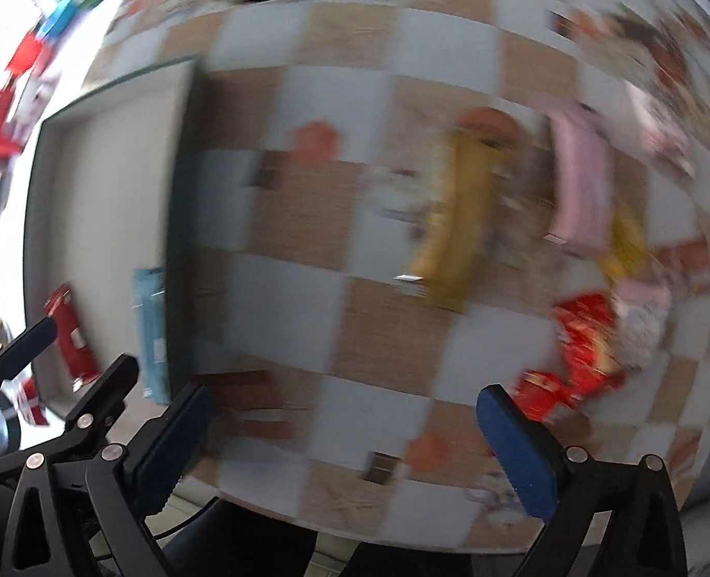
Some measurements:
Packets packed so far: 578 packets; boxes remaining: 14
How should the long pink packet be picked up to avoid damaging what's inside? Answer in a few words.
Gently, around its middle
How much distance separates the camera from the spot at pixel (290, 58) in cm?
Approximately 16.0 cm.
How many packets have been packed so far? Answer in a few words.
578 packets
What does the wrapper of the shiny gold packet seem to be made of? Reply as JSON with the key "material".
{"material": "plastic or foil film"}
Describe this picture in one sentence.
A robot gripper with blue-padded fingers is above a checked table surface scattered with colourful wrapped packets, with an open pale box on the left holding two more.
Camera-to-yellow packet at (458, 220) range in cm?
Around 14.7 cm.
